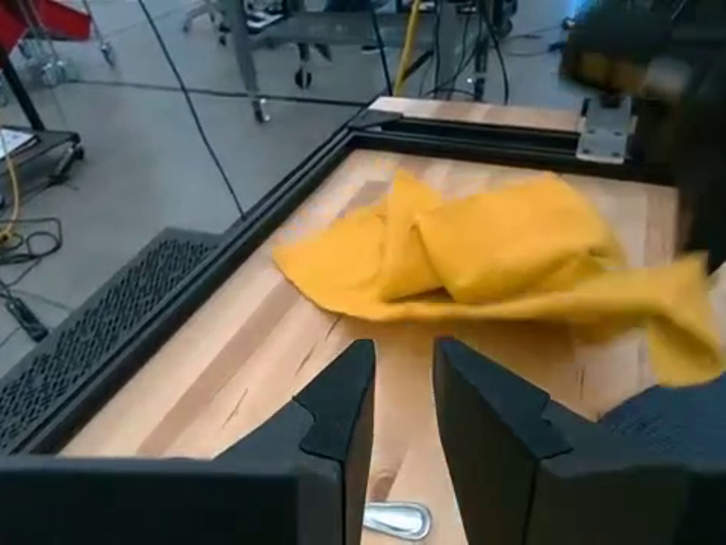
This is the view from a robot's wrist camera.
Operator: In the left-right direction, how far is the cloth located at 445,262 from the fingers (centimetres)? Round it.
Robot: 5 centimetres right
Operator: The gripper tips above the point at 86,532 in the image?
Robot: yes
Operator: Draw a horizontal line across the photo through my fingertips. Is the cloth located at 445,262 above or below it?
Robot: above
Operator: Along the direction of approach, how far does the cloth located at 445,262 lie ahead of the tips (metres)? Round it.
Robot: 0.26 metres
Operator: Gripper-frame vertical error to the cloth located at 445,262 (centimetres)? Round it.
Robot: 6 centimetres down
